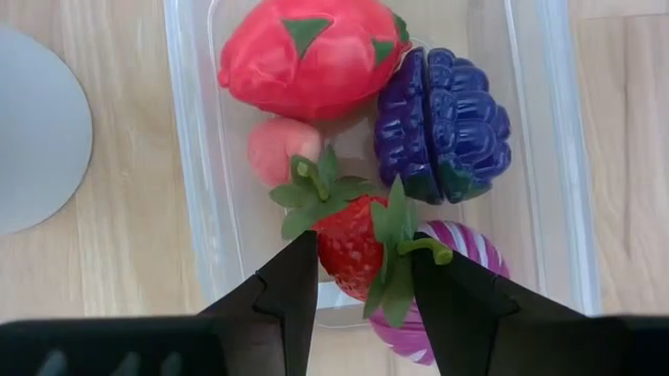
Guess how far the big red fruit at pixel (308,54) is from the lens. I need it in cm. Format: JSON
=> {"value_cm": 10.8}
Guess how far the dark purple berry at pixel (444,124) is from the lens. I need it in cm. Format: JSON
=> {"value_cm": 11.0}
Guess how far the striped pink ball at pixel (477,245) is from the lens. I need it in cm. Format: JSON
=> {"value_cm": 12.1}
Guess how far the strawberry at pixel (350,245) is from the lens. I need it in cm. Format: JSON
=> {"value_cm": 10.2}
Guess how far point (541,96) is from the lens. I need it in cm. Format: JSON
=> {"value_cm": 16.0}
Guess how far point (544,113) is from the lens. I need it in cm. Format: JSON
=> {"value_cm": 16.0}
